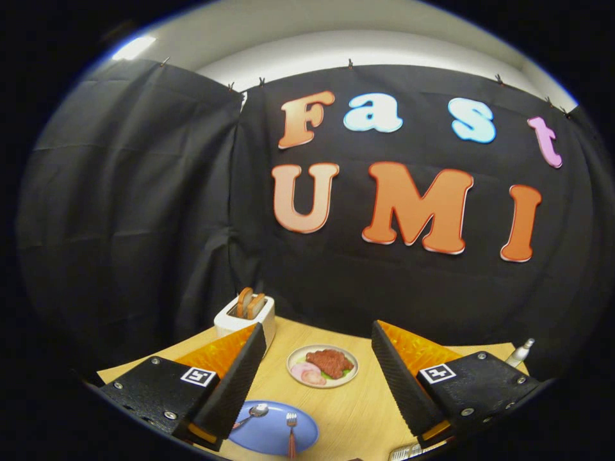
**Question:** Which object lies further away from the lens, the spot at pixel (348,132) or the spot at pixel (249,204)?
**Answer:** the spot at pixel (249,204)

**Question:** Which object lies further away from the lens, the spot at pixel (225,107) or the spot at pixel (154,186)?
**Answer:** the spot at pixel (225,107)

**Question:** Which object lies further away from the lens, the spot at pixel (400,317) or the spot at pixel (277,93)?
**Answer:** the spot at pixel (277,93)

